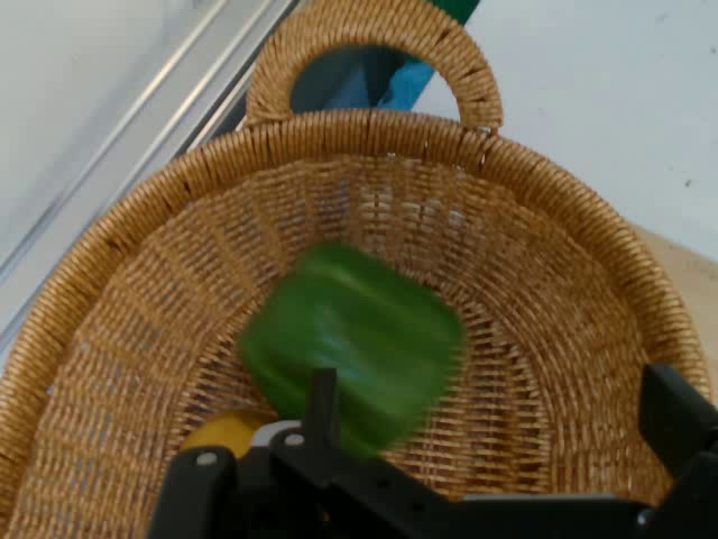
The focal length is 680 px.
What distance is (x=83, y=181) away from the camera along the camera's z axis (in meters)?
0.423

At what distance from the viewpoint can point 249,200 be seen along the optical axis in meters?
0.309

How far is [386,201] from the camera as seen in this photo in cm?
31.8

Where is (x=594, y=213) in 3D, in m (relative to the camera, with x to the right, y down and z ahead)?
(0.093, -0.022, 0.271)

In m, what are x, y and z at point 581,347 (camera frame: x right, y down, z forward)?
(0.093, 0.033, 0.287)

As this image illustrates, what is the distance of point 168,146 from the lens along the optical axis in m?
0.427

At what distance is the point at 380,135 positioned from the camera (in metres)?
0.296

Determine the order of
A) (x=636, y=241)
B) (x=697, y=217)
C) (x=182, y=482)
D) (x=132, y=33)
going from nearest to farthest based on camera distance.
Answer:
(x=182, y=482)
(x=636, y=241)
(x=697, y=217)
(x=132, y=33)

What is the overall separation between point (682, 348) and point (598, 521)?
0.519ft

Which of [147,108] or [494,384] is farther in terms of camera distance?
[147,108]

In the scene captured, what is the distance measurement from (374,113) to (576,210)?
0.307ft

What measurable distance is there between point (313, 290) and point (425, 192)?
7.3 cm

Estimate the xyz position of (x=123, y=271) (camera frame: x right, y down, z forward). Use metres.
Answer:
(-0.102, 0.001, 0.294)

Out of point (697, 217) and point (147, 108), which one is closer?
point (697, 217)

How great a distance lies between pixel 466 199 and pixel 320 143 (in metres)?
0.070

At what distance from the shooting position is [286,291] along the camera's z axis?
0.944 feet

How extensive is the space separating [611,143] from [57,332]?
0.988ft

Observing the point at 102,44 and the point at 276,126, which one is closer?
the point at 276,126

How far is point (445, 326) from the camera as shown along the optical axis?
0.959ft

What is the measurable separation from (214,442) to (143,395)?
0.062 meters

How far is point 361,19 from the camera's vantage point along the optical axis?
25.8 centimetres

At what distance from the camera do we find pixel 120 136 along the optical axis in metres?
0.435

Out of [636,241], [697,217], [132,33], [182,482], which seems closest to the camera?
[182,482]
